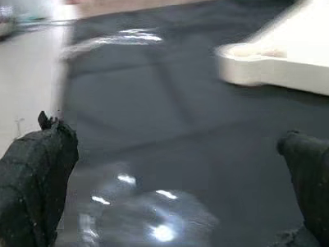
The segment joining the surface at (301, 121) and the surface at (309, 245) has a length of 24.3 cm.
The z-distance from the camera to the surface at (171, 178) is 26.1 cm.
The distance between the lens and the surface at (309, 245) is 8.6 cm.
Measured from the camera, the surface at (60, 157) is 8.9 cm away.
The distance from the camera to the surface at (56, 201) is 8.7 cm.
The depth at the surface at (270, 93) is 36.1 cm.
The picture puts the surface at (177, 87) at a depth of 38.9 cm.
